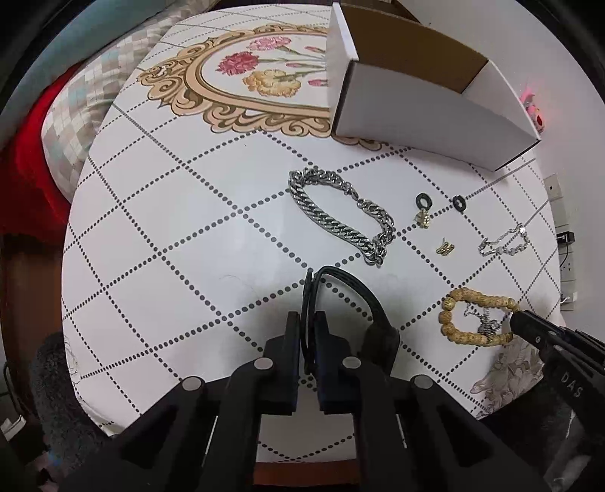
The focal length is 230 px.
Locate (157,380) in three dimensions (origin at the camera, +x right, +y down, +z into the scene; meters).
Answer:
(-0.103, 0.087, 0.122)

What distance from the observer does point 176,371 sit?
12.5 cm

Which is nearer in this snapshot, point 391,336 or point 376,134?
point 391,336

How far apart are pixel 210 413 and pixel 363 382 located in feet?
0.17

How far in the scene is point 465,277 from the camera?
5.83 inches

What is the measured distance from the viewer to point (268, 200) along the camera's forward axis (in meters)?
0.15

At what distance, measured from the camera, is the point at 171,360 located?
0.13 meters

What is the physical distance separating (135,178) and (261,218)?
0.12 meters

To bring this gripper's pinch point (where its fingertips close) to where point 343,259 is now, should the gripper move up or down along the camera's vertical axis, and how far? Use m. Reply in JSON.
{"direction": "up", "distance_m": 0.033}

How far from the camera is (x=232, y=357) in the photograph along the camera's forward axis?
0.13 meters

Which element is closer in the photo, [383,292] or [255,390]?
[255,390]

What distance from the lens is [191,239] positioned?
0.457 feet

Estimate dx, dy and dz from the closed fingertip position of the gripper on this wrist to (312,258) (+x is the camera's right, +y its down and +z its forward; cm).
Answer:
(0.6, -3.4, 1.2)

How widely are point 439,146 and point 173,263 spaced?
22.2 cm

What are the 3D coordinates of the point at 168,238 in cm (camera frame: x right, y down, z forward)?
(-9.2, -1.3, 13.8)

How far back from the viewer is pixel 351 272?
0.469 ft

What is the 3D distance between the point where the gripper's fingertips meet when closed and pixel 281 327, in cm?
1.7

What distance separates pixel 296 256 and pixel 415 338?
99mm

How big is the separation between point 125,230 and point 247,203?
10.0 centimetres

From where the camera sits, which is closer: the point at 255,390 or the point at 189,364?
the point at 255,390

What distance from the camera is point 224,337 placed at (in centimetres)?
13.2

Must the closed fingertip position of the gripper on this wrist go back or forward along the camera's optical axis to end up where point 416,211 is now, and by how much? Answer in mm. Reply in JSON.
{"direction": "forward", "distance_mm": 22}

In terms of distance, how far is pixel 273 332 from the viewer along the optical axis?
5.29 inches

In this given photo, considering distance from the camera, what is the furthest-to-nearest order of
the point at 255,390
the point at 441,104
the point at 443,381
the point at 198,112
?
1. the point at 198,112
2. the point at 443,381
3. the point at 441,104
4. the point at 255,390

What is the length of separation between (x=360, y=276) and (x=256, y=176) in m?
0.10

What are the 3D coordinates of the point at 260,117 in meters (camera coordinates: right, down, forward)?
(-0.035, -0.110, 0.157)

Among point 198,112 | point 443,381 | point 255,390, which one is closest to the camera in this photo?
point 255,390
